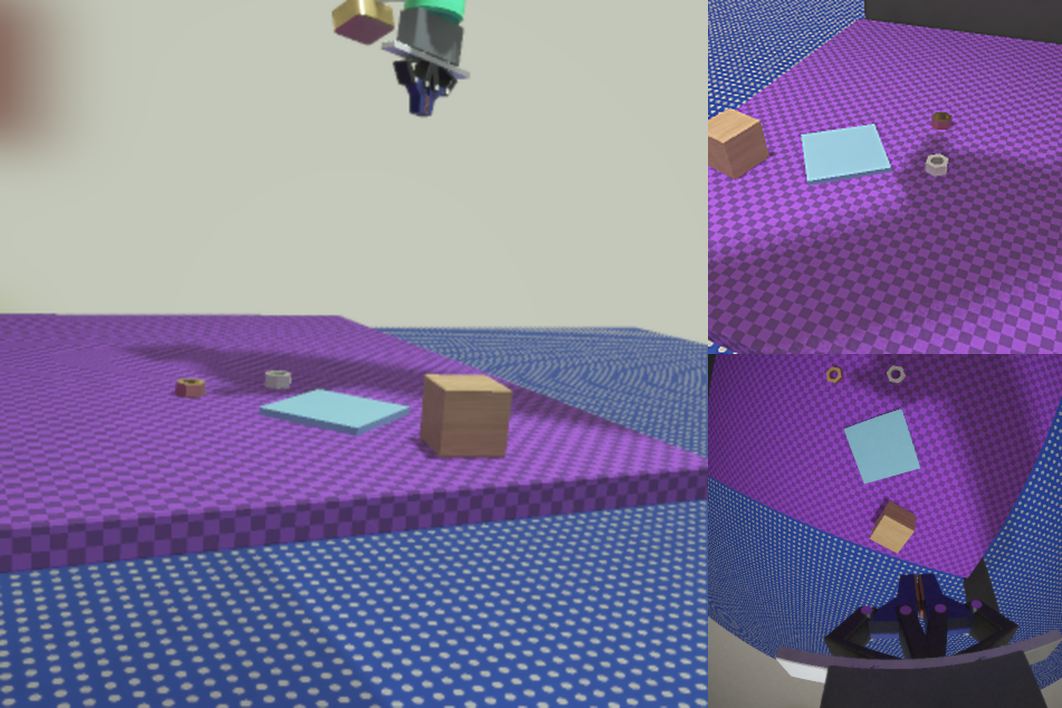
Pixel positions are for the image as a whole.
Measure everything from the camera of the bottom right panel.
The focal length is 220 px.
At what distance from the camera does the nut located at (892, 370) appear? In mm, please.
approx. 261 millimeters
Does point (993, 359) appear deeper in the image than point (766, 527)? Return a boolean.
false
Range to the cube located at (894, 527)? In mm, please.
approx. 358 millimeters
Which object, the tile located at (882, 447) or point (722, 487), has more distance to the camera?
point (722, 487)
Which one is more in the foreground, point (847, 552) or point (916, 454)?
point (916, 454)
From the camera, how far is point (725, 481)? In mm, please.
approx. 448 millimeters
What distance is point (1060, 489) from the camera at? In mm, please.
approx. 942 millimeters
